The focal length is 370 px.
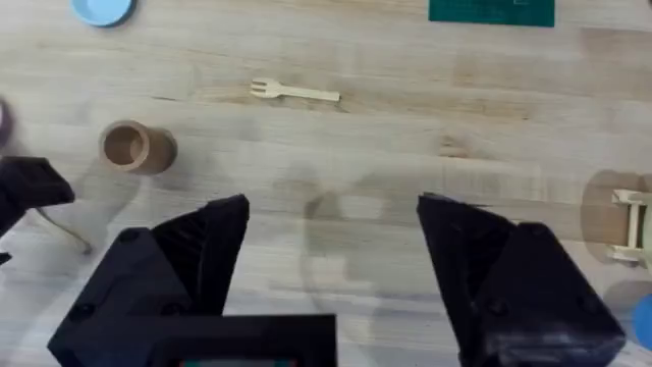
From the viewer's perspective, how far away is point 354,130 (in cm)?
47.5

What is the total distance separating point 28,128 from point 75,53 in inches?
4.45

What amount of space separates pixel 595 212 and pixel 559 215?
4.6 cm

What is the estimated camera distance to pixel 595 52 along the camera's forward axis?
0.486 meters

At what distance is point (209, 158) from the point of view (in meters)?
0.471

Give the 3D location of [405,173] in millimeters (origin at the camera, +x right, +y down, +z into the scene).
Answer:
(95, -5, 473)

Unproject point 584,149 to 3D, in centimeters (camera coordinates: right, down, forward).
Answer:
(32.6, -3.7, 47.8)

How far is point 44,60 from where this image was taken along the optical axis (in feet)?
1.560

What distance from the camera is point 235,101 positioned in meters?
0.476

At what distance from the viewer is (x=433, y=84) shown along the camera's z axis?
0.481m

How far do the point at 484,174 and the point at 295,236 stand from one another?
25.1 cm

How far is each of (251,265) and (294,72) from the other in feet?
0.822

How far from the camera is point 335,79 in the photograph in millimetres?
479

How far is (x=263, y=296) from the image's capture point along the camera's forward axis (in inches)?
18.19

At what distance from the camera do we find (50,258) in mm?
461

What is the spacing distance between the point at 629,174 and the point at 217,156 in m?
0.526

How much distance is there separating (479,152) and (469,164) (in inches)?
0.81

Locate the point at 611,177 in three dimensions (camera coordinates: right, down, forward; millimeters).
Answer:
(360, 0, 476)
